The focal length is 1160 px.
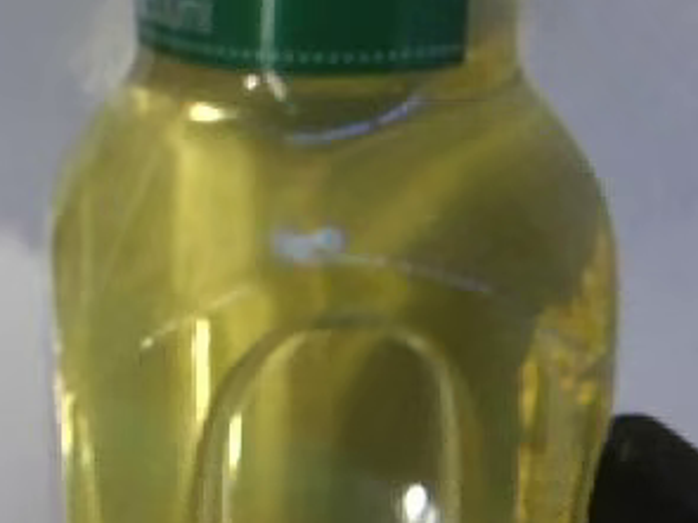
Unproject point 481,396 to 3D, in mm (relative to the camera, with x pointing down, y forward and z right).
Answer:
(13, 117, 13)

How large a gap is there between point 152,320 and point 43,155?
0.186 ft

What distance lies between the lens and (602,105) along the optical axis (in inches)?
6.49

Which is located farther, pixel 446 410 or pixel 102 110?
pixel 102 110

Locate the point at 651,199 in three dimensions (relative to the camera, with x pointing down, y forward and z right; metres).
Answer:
(-0.009, 0.171, 0.043)

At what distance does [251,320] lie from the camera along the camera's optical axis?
0.109 meters

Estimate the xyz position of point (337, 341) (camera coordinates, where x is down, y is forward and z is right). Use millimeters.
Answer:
(8, 110, -1)

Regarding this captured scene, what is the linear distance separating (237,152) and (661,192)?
83 mm

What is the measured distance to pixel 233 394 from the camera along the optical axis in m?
0.111

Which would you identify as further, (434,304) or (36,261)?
(36,261)

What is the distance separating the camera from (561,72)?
0.162 meters

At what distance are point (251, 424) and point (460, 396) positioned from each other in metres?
0.021

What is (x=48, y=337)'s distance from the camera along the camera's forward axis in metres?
0.169

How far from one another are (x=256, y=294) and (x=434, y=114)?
2.4 cm

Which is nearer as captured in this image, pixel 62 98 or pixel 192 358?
pixel 192 358

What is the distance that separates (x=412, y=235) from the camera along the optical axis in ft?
0.359

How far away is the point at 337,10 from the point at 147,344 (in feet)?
0.120

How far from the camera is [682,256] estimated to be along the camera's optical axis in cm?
17.5

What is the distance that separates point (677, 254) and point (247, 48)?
9.1cm

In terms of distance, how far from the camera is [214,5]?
107 millimetres

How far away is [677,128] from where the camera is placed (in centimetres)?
16.7
